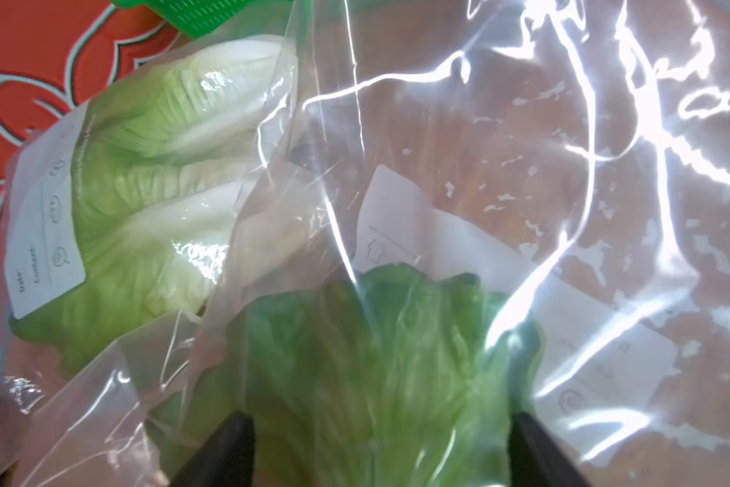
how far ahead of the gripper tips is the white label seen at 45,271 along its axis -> ~10.6 centimeters
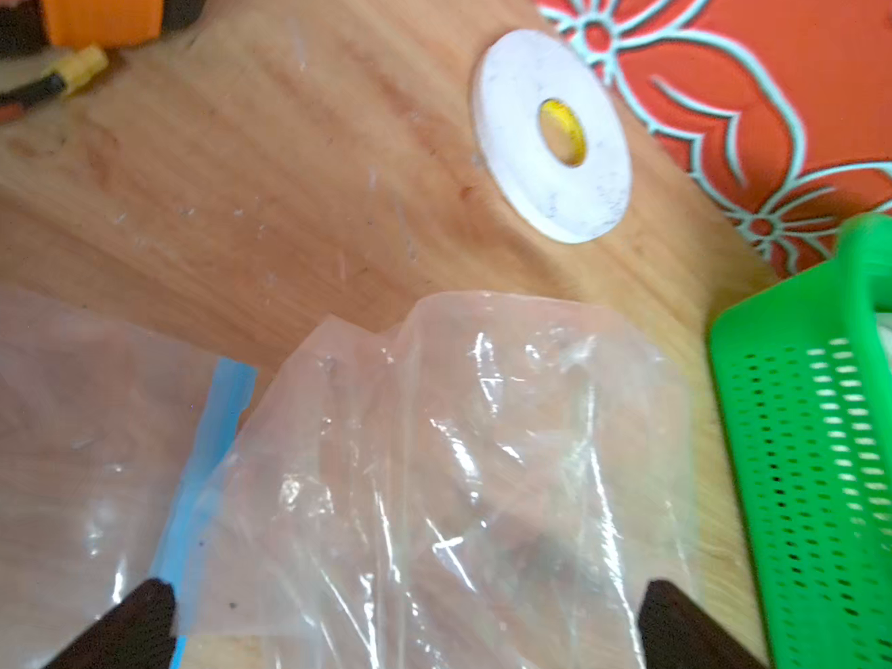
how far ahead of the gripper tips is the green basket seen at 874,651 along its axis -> ~8.3 centimeters
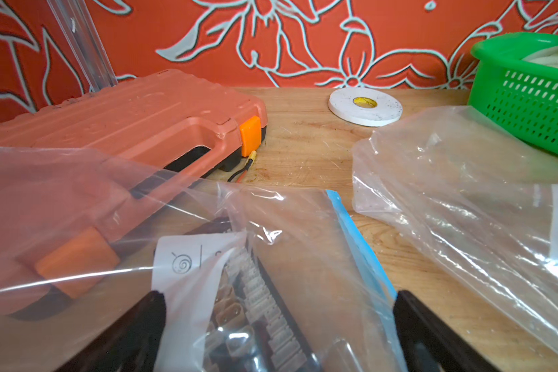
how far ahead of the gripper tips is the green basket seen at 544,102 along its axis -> ~23.6 centimeters
